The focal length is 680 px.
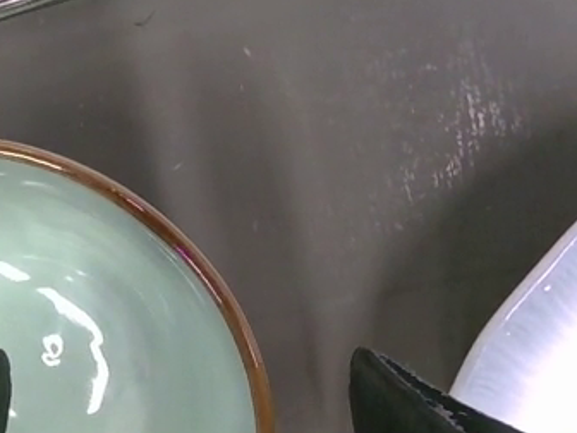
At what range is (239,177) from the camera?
18.2cm

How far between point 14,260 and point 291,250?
73mm

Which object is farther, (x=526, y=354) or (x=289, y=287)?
(x=289, y=287)

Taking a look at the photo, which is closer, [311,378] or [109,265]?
[109,265]

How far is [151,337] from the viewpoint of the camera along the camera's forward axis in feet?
0.505

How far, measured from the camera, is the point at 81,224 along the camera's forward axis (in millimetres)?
144

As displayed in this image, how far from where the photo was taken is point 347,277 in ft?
0.612

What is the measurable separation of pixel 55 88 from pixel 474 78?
108mm

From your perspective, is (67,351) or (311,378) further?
(311,378)

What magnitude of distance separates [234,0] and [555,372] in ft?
0.386

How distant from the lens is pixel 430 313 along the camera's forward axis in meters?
0.189

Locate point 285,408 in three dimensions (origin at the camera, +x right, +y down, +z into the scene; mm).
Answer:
(-1, 55, 191)

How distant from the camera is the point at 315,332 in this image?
0.188 metres

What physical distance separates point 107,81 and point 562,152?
119mm

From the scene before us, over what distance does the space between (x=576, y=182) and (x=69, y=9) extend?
139mm

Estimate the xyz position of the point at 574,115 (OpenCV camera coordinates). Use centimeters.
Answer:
(7.1, -2.5, 18.3)

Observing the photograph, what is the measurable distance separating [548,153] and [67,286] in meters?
0.127

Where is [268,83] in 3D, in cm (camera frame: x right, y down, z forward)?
(-0.6, -3.4, 17.9)

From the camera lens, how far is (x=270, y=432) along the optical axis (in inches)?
5.12

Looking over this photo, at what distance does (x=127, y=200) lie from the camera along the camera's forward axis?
122 millimetres

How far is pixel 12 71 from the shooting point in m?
0.175
